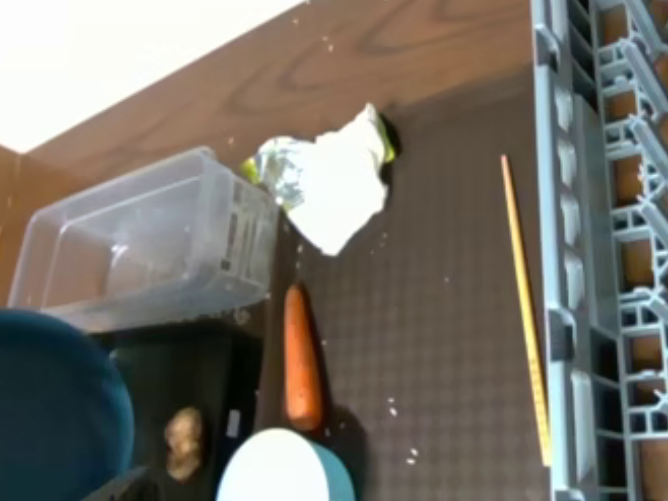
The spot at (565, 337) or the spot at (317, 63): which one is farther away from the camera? The spot at (317, 63)
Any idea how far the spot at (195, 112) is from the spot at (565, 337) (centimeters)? 62.7 centimetres
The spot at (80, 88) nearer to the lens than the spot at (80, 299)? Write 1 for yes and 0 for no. 0
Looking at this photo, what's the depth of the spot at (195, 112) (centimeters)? 85.6 centimetres
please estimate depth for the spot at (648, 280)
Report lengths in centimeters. 39.9 centimetres
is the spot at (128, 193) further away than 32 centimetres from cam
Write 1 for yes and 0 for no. 1
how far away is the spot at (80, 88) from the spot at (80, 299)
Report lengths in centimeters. 32.8 centimetres
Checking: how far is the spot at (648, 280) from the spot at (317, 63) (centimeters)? 44.8 centimetres
